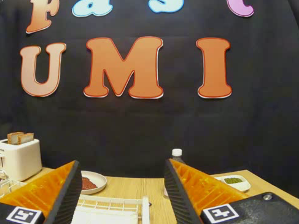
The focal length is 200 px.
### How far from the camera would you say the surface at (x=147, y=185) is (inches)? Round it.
~27 in

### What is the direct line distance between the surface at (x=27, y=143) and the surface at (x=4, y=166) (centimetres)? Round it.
~15 cm

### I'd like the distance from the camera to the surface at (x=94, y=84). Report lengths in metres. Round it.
~0.85 m

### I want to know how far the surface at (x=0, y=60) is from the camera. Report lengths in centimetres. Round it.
~87 cm

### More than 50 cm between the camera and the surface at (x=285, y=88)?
Yes

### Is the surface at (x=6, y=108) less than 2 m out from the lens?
Yes

